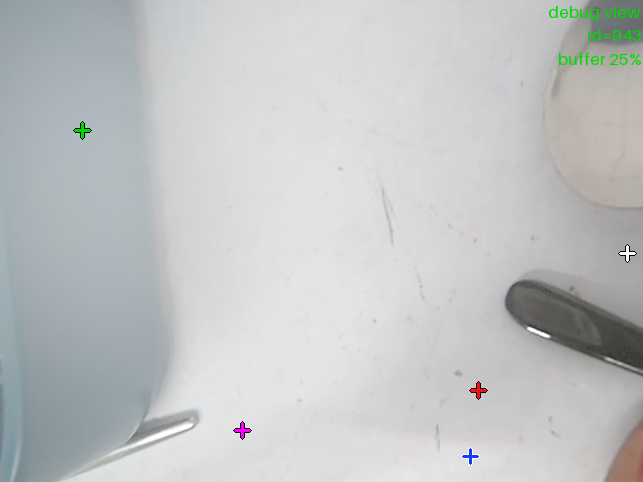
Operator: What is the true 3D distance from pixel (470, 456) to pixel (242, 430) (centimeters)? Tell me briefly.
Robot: My estimate is 7.3 cm.
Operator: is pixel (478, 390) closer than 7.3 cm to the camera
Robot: No
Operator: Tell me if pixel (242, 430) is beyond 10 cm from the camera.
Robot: Yes
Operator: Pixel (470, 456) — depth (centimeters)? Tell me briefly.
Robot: The camera is 15.0 cm from pixel (470, 456).
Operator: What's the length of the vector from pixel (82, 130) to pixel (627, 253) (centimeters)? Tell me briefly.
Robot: Best guess: 13.9 cm.
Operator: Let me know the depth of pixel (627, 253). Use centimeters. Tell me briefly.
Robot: It's 13.4 cm away.
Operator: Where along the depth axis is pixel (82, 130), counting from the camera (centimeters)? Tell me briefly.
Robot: Estimated at 16.5 cm.
